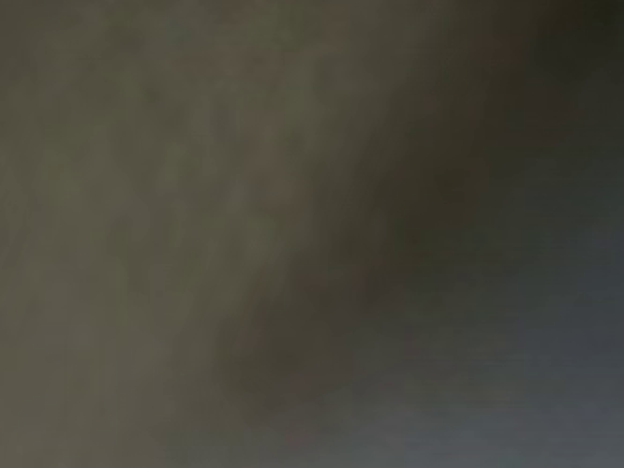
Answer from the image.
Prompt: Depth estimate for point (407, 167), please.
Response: Point (407, 167) lies at roughly 11.2 cm from the camera.

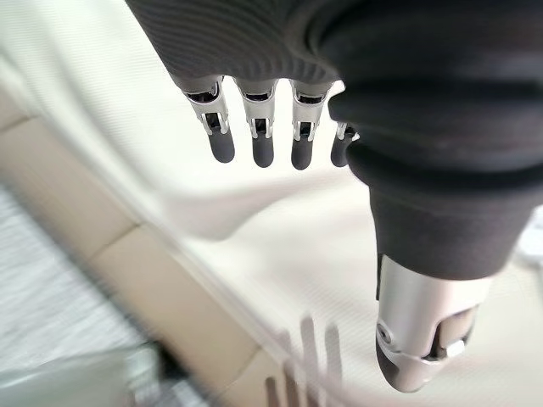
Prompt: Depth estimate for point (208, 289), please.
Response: Point (208, 289) lies at roughly 33.0 cm from the camera.

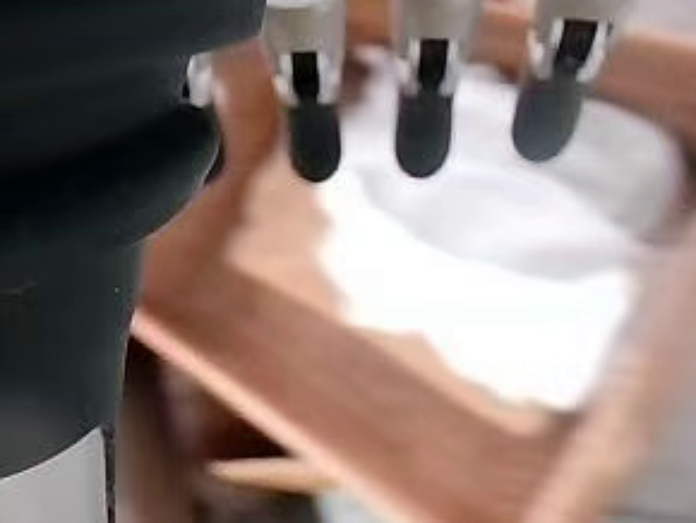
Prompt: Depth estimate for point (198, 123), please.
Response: Point (198, 123) lies at roughly 6.6 cm from the camera.

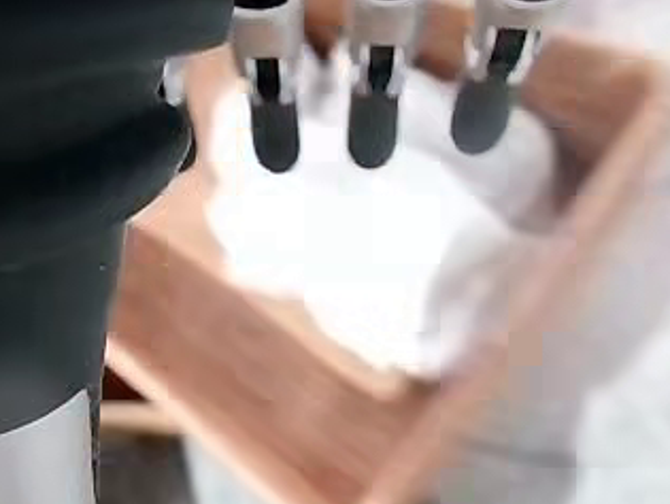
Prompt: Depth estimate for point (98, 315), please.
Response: Point (98, 315) lies at roughly 6.6 cm from the camera.

